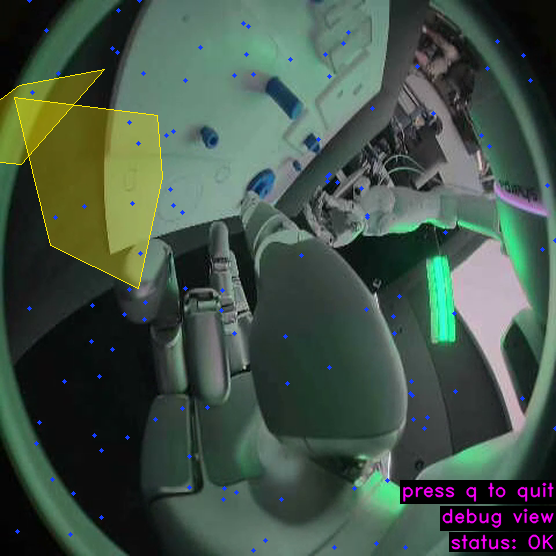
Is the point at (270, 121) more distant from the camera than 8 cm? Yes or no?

yes

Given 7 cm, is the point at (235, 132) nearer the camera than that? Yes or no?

no

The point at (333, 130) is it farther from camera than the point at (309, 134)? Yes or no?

yes

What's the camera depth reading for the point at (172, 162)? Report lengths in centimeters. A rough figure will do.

12 cm

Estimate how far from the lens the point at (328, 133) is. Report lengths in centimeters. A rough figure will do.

27 cm

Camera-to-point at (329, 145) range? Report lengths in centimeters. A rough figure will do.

33 cm

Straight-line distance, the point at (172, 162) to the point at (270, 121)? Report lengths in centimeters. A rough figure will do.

12 cm

